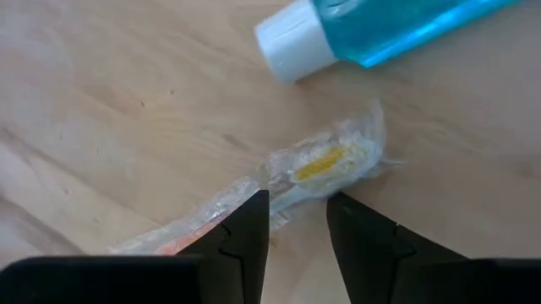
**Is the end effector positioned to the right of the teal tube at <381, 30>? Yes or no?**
no

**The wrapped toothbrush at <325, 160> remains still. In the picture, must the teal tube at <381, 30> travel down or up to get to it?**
down

